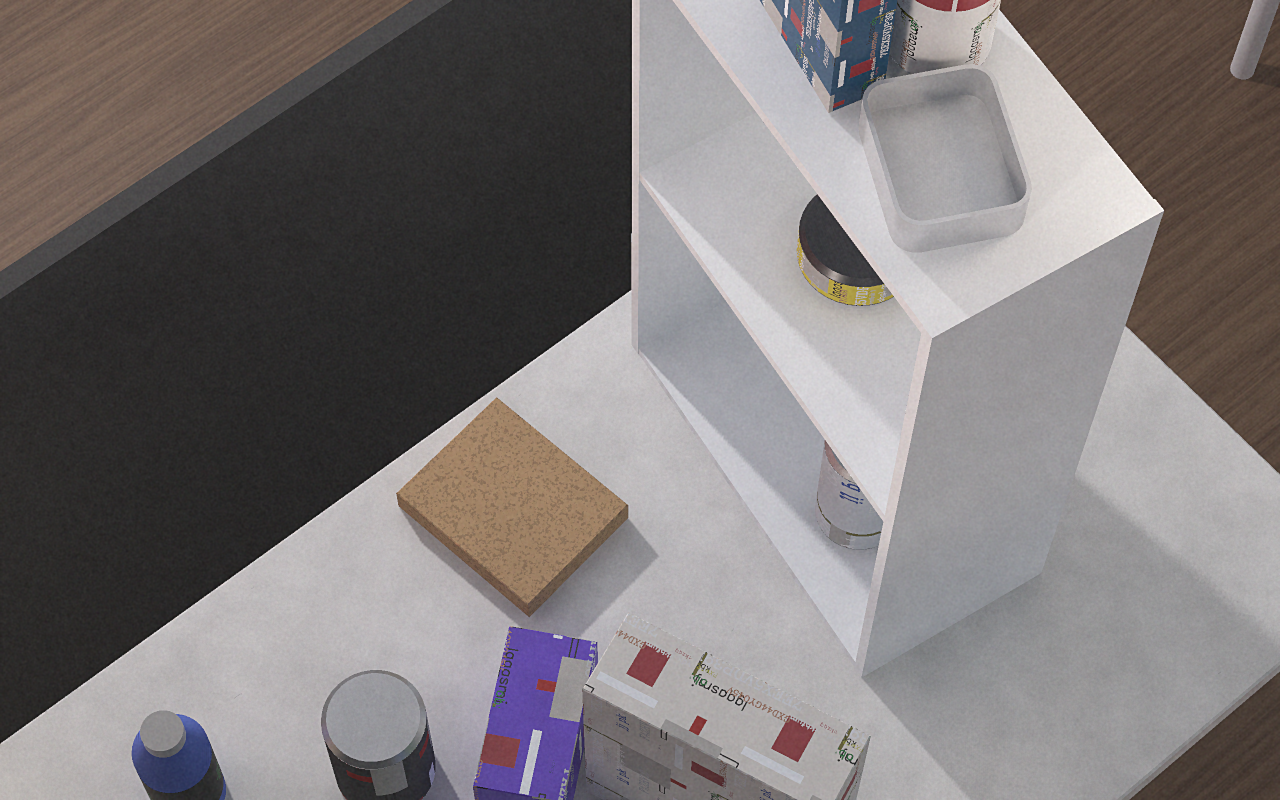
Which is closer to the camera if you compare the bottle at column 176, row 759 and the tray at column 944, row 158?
tray
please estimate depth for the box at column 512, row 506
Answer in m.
2.05
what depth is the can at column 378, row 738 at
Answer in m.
1.88
